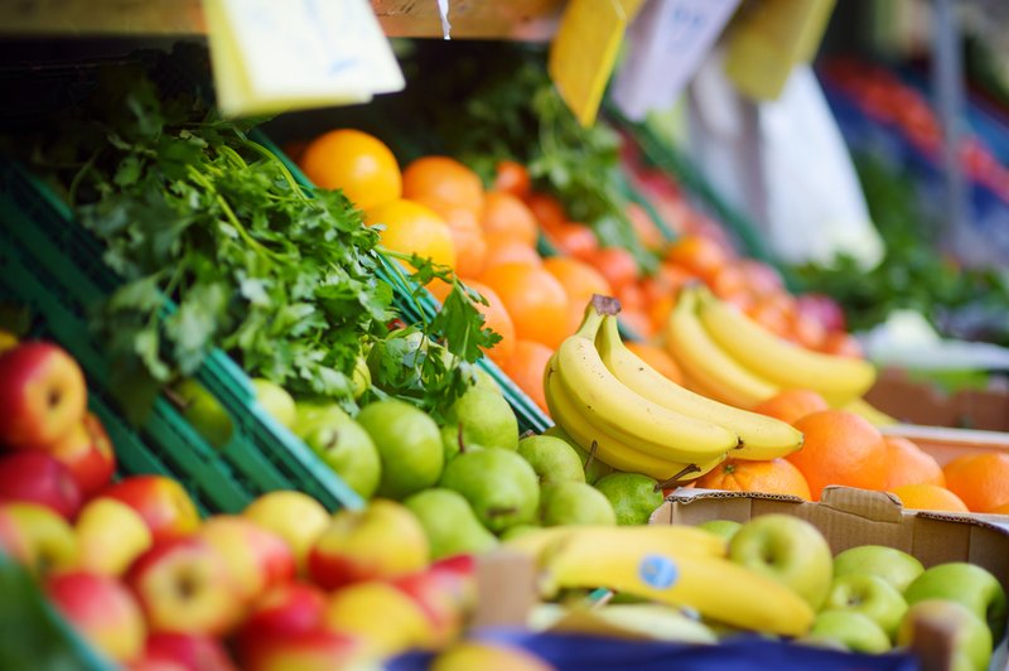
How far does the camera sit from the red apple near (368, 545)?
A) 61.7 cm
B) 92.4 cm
B) 92.4 cm
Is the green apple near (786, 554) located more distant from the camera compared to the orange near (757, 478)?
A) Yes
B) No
B) No
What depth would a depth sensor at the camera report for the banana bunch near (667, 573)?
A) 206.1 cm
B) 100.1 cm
B) 100.1 cm
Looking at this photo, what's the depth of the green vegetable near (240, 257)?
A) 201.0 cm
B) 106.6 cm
B) 106.6 cm
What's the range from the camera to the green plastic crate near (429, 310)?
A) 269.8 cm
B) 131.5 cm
B) 131.5 cm
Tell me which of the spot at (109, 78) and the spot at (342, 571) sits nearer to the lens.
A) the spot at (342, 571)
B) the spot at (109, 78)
A) the spot at (342, 571)
